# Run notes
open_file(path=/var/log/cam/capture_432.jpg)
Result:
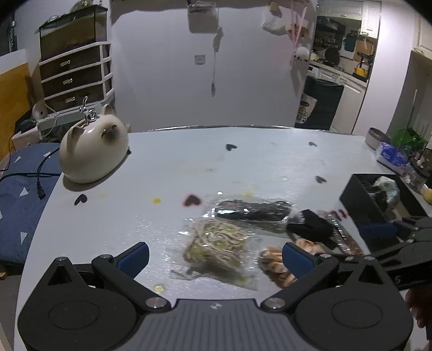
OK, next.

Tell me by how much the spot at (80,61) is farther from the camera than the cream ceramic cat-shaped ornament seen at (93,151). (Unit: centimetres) Roughly 23.8 cm farther from the camera.
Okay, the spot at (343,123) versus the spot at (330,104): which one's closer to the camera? The spot at (330,104) is nearer the lens.
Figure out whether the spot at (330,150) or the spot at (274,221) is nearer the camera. The spot at (274,221) is closer to the camera.
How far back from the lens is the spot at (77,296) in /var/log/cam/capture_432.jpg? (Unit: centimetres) Close to 5.3 cm.
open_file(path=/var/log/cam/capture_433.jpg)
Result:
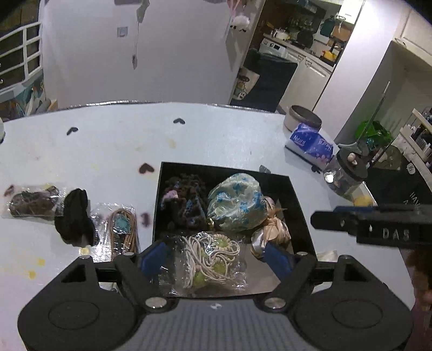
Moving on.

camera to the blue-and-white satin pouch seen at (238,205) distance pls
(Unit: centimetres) Estimated at 27.0 cm.
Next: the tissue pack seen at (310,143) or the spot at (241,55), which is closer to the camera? Should be the tissue pack seen at (310,143).
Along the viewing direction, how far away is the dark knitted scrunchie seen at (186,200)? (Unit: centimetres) I'd estimate 23.9 cm.
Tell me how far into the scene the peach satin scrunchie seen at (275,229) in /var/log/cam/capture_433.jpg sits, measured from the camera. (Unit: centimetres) 27.6 cm.
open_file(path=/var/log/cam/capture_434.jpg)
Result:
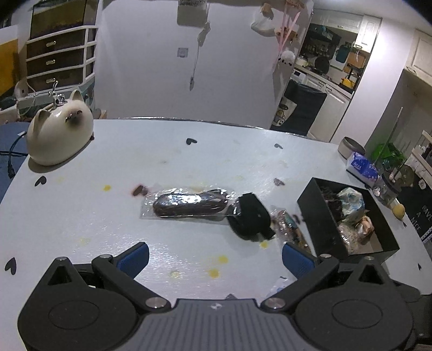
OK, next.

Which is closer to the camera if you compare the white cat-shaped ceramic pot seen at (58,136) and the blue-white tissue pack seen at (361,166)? The white cat-shaped ceramic pot, I think.
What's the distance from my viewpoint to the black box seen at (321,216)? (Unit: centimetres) It's 32.0 cm away.
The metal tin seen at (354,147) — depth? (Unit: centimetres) About 59.9 cm.
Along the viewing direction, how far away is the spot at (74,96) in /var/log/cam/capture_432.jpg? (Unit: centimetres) 65.9 cm, roughly.
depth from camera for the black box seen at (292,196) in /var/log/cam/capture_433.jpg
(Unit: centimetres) Roughly 28.9 cm from the viewpoint.
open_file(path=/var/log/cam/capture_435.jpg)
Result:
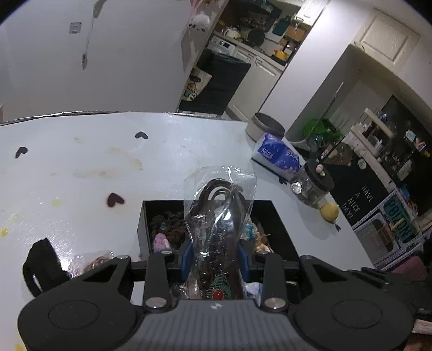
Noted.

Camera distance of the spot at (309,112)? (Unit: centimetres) Depth: 156.1 cm.
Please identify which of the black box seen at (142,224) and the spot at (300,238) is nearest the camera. That's the black box seen at (142,224).
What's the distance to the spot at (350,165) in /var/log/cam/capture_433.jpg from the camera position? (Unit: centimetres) 38.6 cm.
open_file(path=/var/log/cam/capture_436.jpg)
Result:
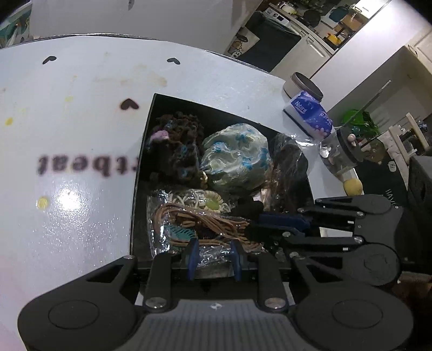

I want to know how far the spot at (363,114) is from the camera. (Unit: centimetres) It's 130.5 cm away.
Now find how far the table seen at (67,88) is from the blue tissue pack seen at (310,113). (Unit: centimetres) ~48.1 cm
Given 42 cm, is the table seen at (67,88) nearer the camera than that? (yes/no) Yes.
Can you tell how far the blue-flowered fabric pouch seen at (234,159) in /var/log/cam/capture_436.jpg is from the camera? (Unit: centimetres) Looks like 21.8 cm.
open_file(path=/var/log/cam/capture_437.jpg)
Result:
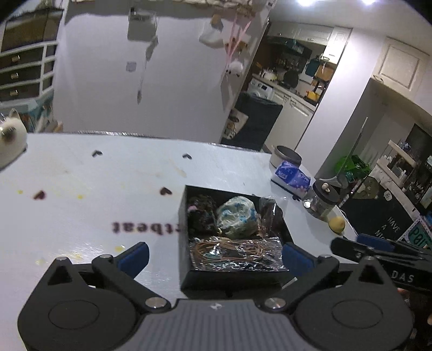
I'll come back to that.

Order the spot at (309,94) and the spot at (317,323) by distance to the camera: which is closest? Closer: the spot at (317,323)
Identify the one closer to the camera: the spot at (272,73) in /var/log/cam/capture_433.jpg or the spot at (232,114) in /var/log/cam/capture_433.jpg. The spot at (232,114) in /var/log/cam/capture_433.jpg sits closer.
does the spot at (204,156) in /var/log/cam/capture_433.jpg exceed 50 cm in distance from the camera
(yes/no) No.
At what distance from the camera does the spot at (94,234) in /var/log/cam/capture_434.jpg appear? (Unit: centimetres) 25.5 cm.
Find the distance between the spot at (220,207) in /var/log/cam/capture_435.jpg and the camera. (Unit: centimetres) I'd say 15.2 cm.
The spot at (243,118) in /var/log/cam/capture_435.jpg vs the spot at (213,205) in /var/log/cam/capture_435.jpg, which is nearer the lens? The closer one is the spot at (213,205) in /var/log/cam/capture_435.jpg.
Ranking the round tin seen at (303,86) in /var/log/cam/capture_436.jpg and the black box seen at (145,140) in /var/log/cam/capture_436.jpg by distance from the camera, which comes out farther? the round tin
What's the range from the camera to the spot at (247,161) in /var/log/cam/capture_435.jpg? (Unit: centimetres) It's roughly 48.5 cm from the lens.
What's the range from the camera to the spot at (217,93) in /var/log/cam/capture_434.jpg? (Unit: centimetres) Looks like 106.6 cm.
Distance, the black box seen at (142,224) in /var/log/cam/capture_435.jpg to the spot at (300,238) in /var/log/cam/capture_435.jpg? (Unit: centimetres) ~32.1 cm
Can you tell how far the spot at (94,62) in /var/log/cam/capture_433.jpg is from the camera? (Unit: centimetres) The depth is 73.3 cm.
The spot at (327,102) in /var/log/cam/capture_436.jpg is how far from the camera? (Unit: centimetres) Somewhere near 144.1 cm.
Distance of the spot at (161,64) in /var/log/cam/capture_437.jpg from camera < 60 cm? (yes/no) No.
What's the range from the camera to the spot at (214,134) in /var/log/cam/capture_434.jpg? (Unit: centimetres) About 51.9 cm from the camera.
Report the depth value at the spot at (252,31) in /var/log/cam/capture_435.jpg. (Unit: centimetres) The spot at (252,31) in /var/log/cam/capture_435.jpg sits about 213.0 cm away.
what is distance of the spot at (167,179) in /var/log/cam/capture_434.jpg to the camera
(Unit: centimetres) Close to 36.6 cm.
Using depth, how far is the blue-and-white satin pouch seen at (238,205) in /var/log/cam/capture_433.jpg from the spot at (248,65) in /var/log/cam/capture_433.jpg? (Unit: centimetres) They're about 114.4 cm apart.
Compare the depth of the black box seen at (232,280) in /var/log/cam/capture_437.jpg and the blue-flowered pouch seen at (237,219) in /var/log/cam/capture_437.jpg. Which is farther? Probably the blue-flowered pouch.
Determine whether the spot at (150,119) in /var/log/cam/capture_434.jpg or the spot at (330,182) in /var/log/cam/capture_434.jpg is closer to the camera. That would be the spot at (330,182) in /var/log/cam/capture_434.jpg.
